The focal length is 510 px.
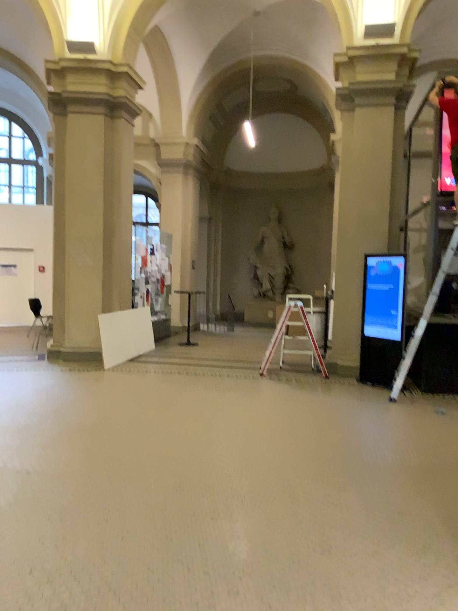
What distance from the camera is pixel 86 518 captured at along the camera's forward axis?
119 inches

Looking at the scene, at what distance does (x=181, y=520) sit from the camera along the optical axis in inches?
119

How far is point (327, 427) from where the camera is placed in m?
4.94

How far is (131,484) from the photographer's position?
3500 millimetres

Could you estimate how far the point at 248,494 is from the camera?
11.2 ft

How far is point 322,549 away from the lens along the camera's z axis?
9.05ft

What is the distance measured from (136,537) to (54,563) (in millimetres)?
447

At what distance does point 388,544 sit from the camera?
283 cm

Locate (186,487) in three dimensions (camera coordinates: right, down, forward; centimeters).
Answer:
(-30, 126, 349)

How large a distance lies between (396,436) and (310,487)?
1496mm

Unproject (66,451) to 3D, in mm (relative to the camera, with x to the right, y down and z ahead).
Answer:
(-1309, 1181, 4066)

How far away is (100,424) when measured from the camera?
473 cm

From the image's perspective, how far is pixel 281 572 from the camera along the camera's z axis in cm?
254

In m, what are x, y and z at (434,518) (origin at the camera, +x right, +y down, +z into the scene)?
(1.27, 1.33, 3.16)
